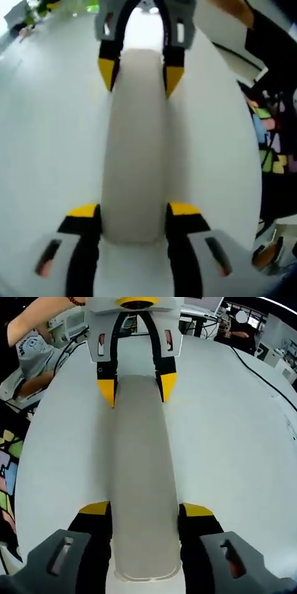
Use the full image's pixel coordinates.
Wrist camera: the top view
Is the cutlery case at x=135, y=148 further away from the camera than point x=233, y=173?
nope

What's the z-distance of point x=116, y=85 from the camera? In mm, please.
123 millimeters

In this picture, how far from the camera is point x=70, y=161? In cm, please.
12.4 centimeters

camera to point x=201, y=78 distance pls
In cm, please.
18.1 centimeters

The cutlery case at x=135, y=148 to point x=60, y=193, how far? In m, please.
0.099 meters

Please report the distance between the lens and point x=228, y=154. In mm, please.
148 millimeters

